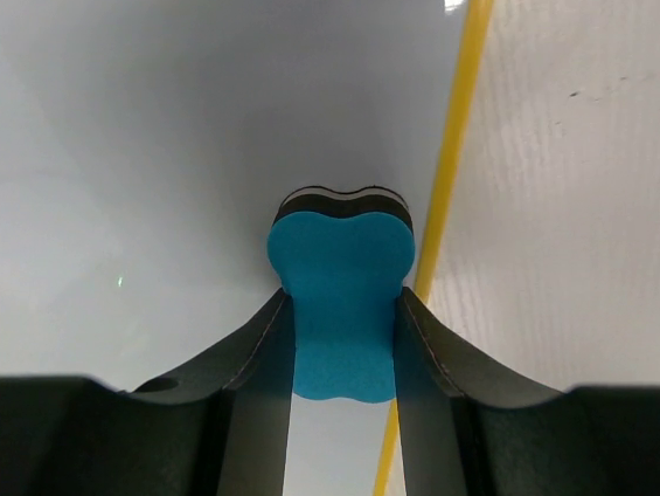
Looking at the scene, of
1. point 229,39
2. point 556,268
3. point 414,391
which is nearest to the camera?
point 414,391

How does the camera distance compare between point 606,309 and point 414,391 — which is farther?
point 606,309

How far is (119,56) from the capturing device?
12.5 cm

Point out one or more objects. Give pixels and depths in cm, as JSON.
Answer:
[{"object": "eraser", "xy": [340, 304], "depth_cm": 13.7}]

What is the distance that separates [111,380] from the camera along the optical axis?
7.78 inches

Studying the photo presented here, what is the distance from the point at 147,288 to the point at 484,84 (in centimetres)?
13.2

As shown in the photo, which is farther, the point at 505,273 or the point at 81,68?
the point at 505,273

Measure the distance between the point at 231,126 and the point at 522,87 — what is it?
8.1 cm

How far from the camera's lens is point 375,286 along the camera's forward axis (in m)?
0.133

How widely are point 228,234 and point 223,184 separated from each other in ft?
0.060

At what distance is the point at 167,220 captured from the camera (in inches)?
5.98

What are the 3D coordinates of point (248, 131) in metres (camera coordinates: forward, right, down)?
(0.133, -0.024, -0.034)

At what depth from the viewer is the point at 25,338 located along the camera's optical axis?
0.188 meters

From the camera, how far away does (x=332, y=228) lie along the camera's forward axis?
126mm

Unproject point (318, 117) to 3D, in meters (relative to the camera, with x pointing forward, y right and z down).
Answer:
(0.129, -0.003, -0.037)

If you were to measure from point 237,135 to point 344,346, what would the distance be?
72 mm

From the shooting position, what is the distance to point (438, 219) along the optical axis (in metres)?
0.143

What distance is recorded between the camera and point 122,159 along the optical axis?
0.463ft
